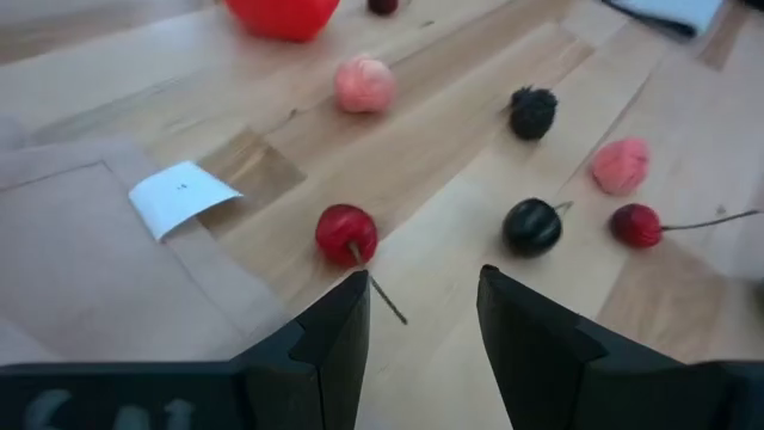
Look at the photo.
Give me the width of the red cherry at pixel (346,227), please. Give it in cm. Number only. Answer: 2.5
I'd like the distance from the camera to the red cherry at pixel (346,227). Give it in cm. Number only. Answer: 14.5
